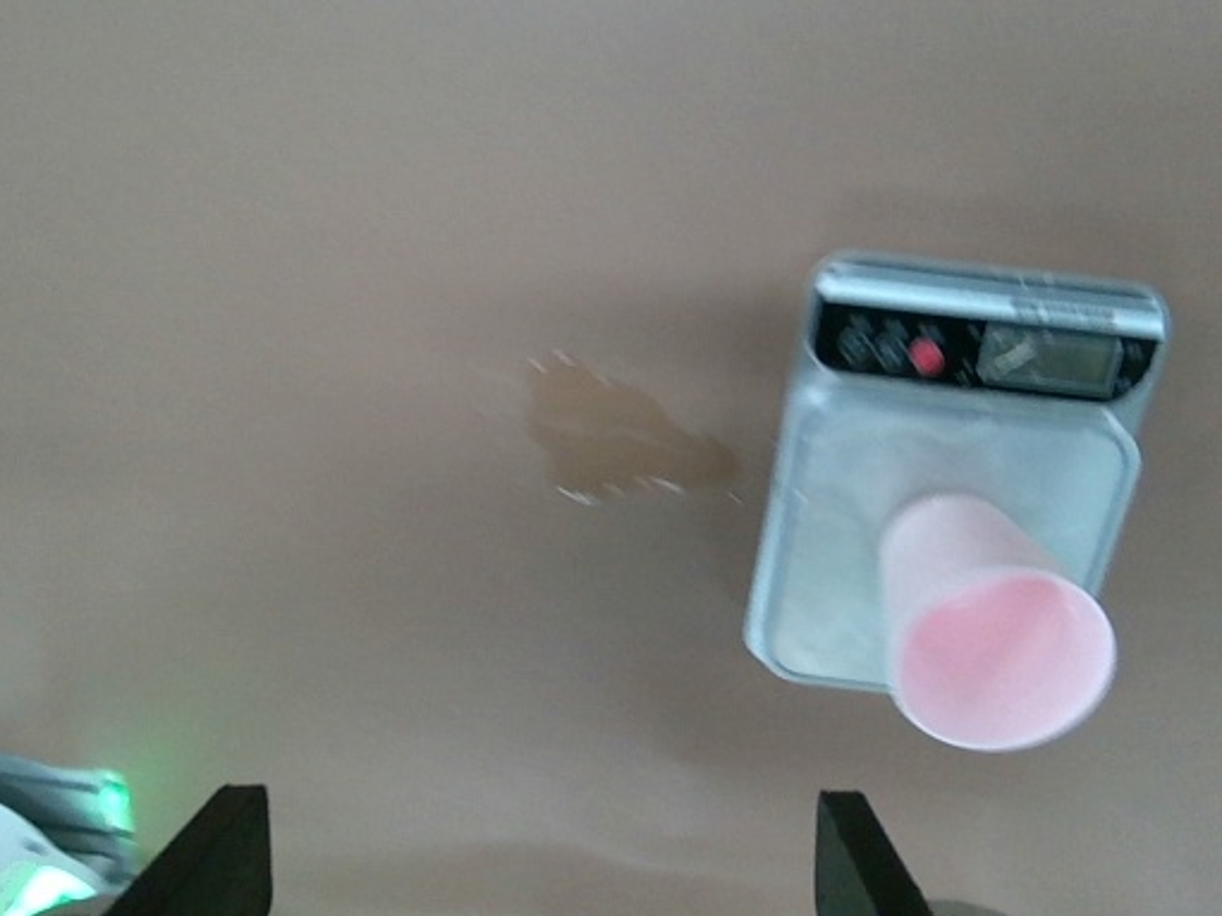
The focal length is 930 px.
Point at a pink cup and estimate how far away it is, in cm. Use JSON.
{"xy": [1010, 689], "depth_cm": 34.6}
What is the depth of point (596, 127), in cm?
38.0
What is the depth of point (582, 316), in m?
0.414
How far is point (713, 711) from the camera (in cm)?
49.7
